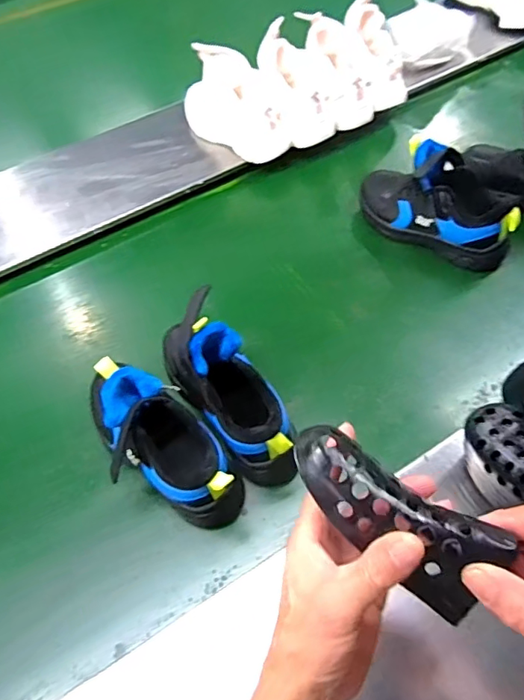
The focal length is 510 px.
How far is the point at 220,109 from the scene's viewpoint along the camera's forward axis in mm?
869

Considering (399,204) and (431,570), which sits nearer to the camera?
(431,570)

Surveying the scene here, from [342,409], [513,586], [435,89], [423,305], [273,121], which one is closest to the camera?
[513,586]

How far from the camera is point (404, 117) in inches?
39.06

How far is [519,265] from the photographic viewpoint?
2.405ft

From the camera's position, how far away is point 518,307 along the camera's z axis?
68.7 centimetres

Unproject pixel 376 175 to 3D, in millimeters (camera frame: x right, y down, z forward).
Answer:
(178, -269, 802)

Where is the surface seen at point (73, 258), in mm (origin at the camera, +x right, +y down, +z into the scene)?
(-289, -140, 792)

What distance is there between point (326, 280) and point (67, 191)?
45.6 cm

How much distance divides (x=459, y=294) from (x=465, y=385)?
0.509ft

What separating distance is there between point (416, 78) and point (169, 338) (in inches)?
29.84

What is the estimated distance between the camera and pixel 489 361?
641 millimetres

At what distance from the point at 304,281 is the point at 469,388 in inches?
10.80

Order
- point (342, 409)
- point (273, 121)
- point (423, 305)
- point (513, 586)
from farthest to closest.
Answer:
point (273, 121), point (423, 305), point (342, 409), point (513, 586)

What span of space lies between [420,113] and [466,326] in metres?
0.538

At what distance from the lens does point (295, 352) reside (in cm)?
67.0

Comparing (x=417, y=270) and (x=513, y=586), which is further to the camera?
(x=417, y=270)

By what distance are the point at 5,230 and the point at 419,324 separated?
0.652 meters

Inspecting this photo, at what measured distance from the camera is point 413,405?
0.615 meters

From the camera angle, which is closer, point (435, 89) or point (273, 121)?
point (273, 121)

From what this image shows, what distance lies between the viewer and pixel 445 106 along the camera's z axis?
1029mm

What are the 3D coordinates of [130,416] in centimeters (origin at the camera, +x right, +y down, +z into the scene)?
(-13.5, 6.8, 51.9)

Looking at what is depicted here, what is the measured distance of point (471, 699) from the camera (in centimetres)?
52.4
